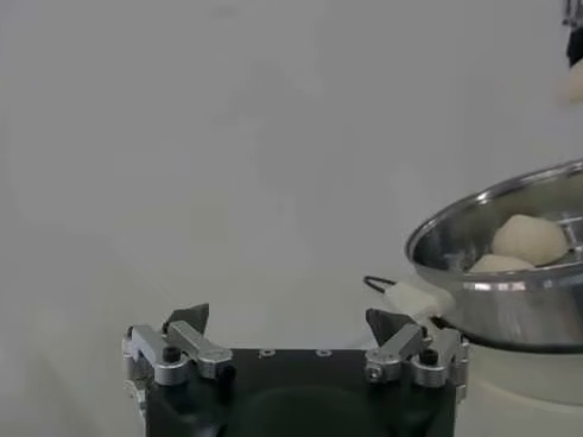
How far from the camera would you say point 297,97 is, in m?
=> about 0.640 m
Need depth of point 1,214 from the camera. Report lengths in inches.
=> about 23.6 in
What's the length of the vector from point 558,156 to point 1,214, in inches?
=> about 37.7 in
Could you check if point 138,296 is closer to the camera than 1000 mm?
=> yes
